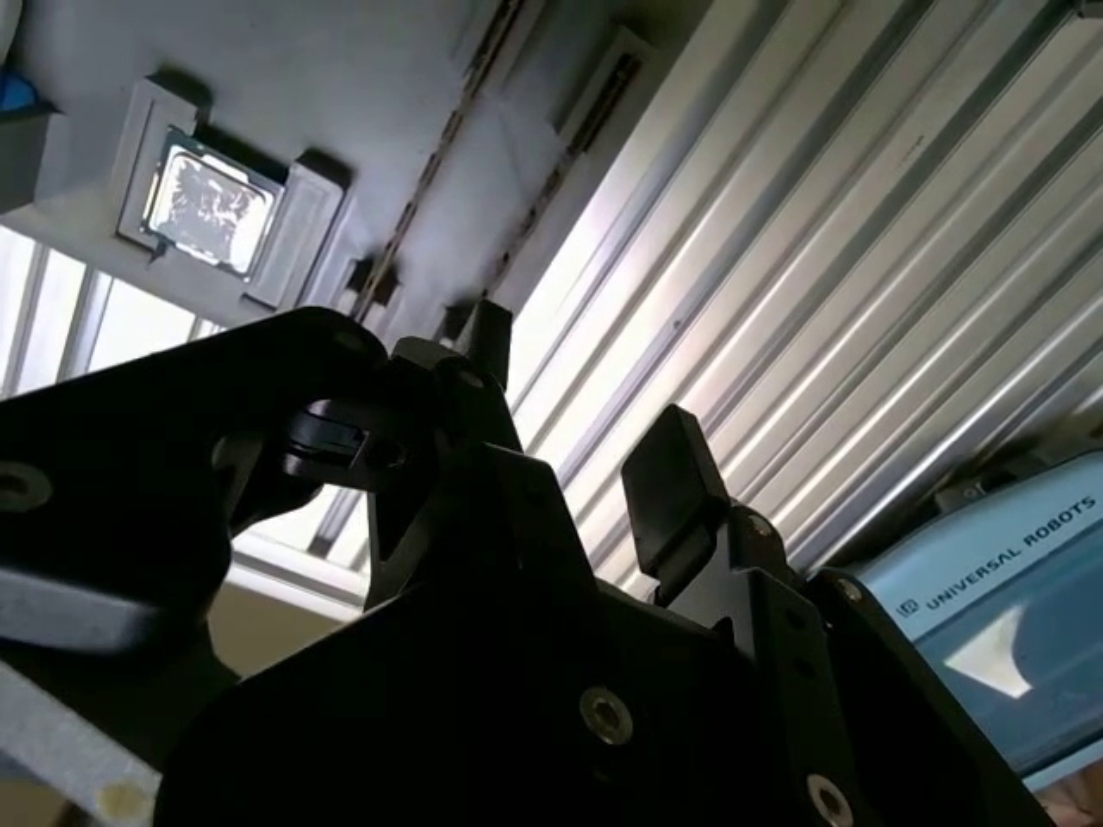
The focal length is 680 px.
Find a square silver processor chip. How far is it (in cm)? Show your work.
Location: (209, 207)
Edges: (186, 252), (228, 161)
Size in pixels = sqrt((228 - 186)**2 + (252 - 161)**2) = 100 px
Real size ~ 3.4 cm
Depth = focal length * real size / size in pixels = 680 * 3.4 / 100 = 23.1 cm
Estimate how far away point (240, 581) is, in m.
0.330
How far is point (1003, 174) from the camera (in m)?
0.243
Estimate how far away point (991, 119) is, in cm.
23.3
